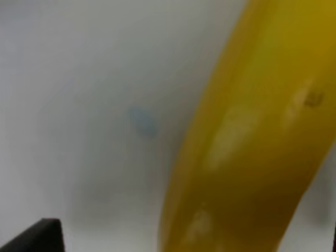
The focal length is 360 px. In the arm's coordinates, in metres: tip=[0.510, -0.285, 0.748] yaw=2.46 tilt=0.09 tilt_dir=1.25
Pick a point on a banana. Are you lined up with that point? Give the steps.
Banana: at (259, 149)
Going straight down, the gripper lands at: (200, 236)
Gap right in the picture: about 0.016 m
Gap up in the picture: about 0.034 m
Picture right, in the arm's axes = (cos(yaw), sin(yaw)) = (cos(2.46), sin(2.46)) = (-0.777, 0.630)
Picture up, in the arm's axes = (-sin(yaw), cos(yaw)) = (-0.630, -0.777)
Move = gap right * picture right + gap up * picture up = 0.016 * (-0.777, 0.630) + 0.034 * (-0.630, -0.777) = (-0.034, -0.016) m
Target = tip + move = (0.510, -0.285) + (-0.034, -0.016) = (0.476, -0.301) m
Distance to move = sqrt((-0.034)^2 + (-0.016)^2) = 0.038 m
Lined up (within 0.02 m)? 0.038 >= 0.02, so no
